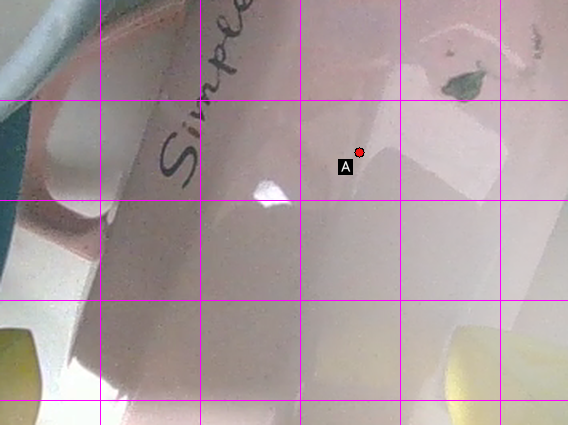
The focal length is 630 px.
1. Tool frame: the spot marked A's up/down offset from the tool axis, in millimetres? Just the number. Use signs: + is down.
-30
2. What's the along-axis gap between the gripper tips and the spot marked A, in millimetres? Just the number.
8
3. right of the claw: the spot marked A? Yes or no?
Yes
